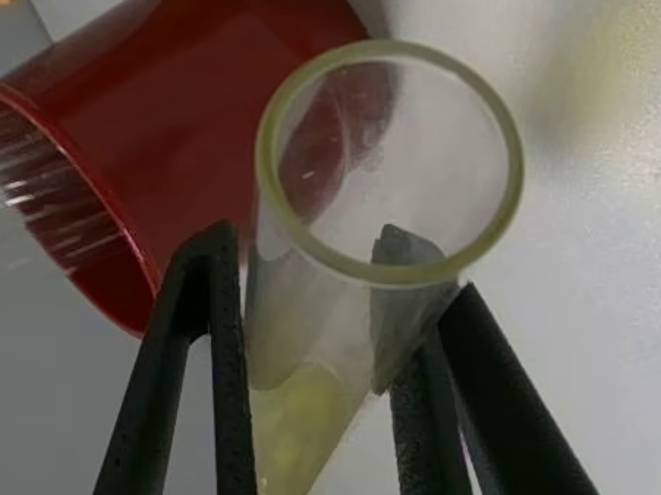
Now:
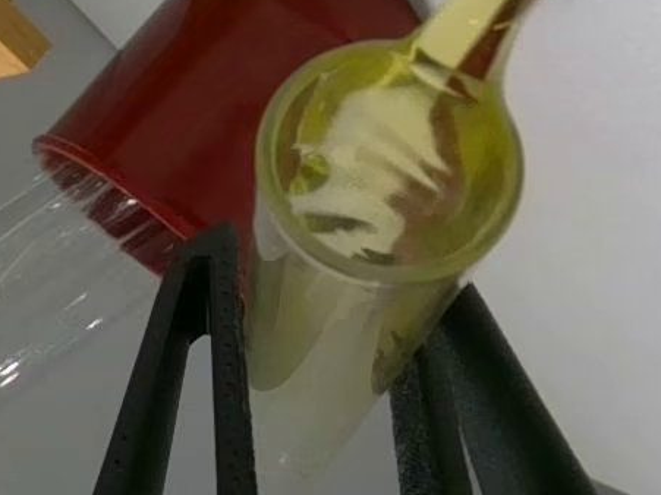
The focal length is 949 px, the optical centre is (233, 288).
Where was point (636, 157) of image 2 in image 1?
[553, 257]
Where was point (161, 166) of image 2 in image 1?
[110, 148]
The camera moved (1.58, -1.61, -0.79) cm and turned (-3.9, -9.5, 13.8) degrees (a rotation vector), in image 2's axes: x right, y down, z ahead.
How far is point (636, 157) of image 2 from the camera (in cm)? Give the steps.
In image 1: (553, 257)
Lens distortion: small
With the camera's turn undone = (553, 257) rotated by (3.9, 9.5, -13.8) degrees = (716, 86)
Shift in x = 716 - 636 = 80 px
Pixels from centre = 716 - 233 = 483 px
Depth = (focal length * move right - pixels from centre * move ahead) / shift = (949 * 1.58 - 483 * (-0.79)) / 80 = (1499.42 - (-381.57)) / 80 = 1880.99 / 80 = 23.5 cm
